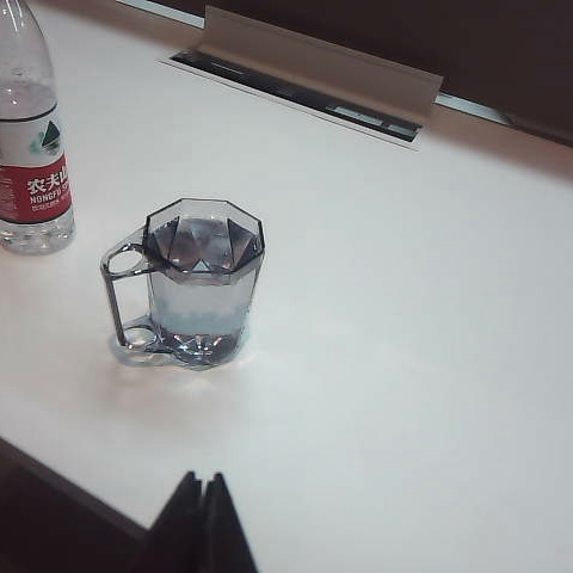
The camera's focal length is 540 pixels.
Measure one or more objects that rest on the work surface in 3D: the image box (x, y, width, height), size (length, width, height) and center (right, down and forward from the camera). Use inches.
- clear glass mug: [100, 198, 165, 170], [4.1, 2.8, 4.1], [-3.0, 0.2, 15.1] in

